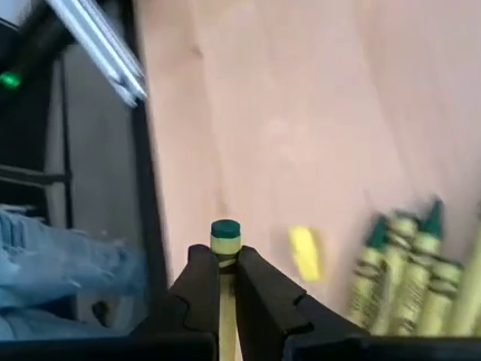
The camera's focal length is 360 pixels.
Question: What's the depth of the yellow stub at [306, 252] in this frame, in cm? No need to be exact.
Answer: ~16 cm

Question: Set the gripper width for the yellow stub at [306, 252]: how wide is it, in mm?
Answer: ~12 mm

